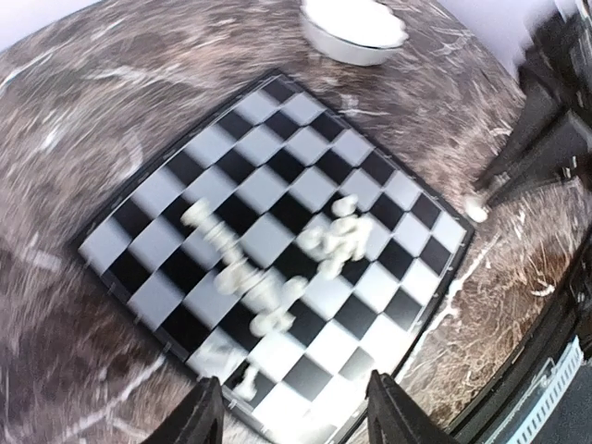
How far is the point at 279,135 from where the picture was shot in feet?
0.947

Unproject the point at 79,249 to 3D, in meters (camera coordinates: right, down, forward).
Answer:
(-0.174, 0.022, 0.224)

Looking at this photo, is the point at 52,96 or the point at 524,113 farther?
the point at 52,96

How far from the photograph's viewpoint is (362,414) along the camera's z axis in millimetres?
219

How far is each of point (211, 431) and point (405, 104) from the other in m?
0.384

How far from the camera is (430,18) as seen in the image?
451mm

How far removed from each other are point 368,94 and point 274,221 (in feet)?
0.674

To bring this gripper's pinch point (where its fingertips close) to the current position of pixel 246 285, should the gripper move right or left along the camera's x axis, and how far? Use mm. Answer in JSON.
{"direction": "left", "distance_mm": 32}

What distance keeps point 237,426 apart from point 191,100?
0.311m

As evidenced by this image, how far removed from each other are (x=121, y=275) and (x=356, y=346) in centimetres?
19.5

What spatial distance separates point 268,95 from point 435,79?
0.256 metres

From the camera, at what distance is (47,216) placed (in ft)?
0.793

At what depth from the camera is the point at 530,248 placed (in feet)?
1.062

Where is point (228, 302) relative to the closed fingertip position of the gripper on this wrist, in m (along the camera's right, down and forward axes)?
(-0.048, 0.006, 0.141)

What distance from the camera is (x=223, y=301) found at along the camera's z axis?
0.233 meters

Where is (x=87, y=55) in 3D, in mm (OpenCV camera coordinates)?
(-253, -211, 307)

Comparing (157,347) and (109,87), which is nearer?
(157,347)

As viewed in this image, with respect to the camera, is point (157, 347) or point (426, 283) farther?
point (426, 283)

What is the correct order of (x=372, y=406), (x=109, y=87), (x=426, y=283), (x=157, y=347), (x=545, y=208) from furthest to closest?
(x=545, y=208), (x=109, y=87), (x=426, y=283), (x=157, y=347), (x=372, y=406)

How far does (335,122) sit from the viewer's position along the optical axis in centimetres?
30.5

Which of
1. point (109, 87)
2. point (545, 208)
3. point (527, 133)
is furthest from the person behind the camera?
point (545, 208)

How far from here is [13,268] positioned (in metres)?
0.219

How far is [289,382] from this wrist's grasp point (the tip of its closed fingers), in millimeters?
145

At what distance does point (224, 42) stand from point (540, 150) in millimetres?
352

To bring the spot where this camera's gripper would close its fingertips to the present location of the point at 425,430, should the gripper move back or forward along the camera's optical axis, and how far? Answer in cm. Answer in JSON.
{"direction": "back", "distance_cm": 3.5}

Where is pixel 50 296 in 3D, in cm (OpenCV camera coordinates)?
(-21.0, 6.5, 22.1)

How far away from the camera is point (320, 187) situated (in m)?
0.278
